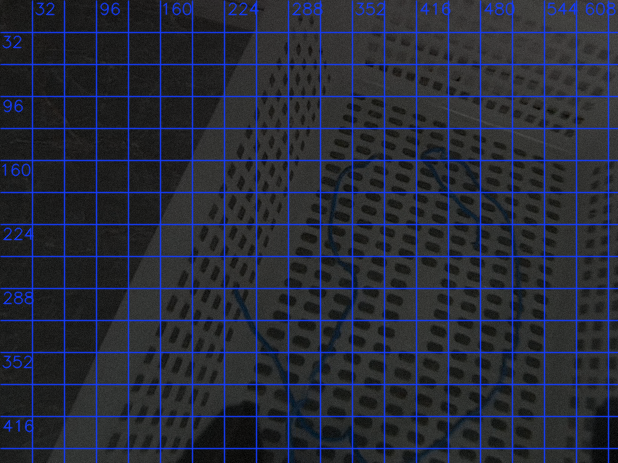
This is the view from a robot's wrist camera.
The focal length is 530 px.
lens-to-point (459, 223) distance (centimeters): 36
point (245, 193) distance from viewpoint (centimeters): 30
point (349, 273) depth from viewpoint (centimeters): 35
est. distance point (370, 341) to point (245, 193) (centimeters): 12
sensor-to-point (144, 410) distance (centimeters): 27
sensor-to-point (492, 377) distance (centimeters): 33
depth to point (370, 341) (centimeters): 34
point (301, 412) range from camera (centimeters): 33
